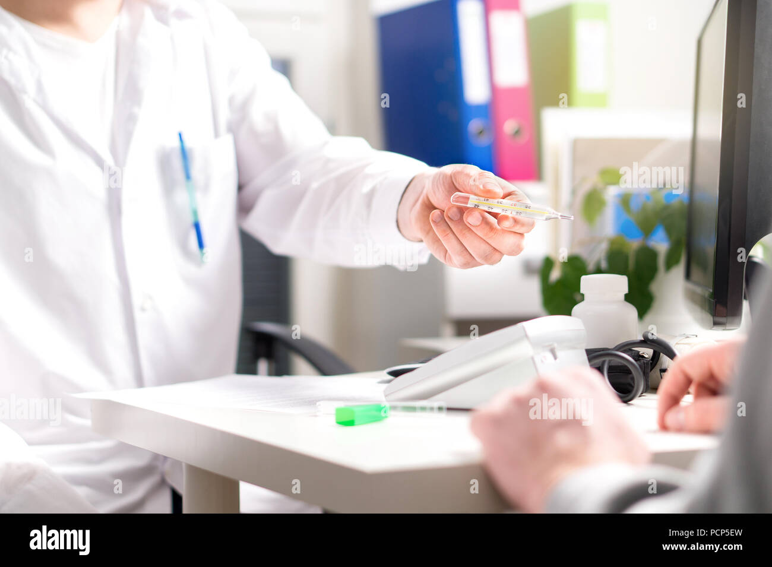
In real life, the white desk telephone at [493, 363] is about 19 centimetres long.
